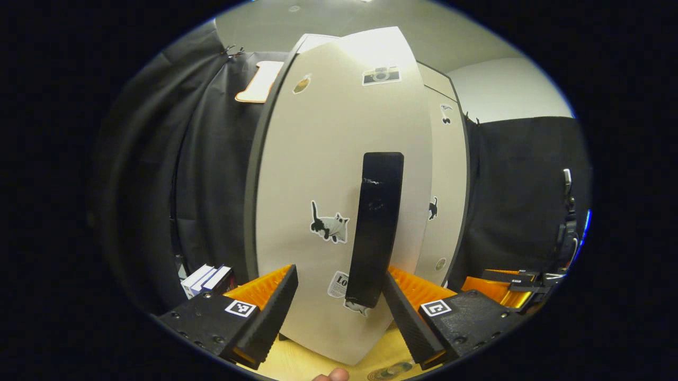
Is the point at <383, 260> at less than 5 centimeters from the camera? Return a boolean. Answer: False
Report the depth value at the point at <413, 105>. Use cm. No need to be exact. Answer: Roughly 11 centimeters.
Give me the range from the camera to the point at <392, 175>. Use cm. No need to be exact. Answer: Roughly 11 centimeters.
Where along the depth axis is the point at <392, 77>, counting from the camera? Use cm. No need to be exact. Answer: Roughly 12 centimeters.
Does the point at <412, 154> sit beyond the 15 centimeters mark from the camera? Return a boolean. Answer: False
